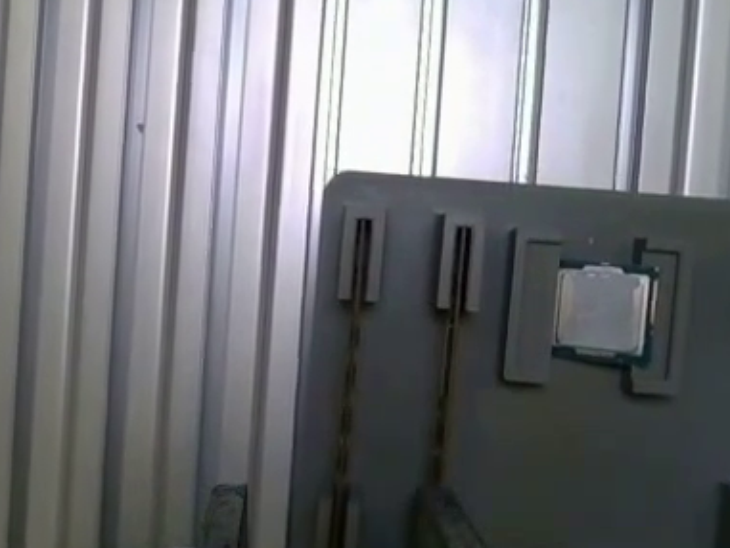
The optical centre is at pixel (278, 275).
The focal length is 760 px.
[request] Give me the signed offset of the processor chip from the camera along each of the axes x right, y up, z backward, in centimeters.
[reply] (12.0, -1.1, -27.9)
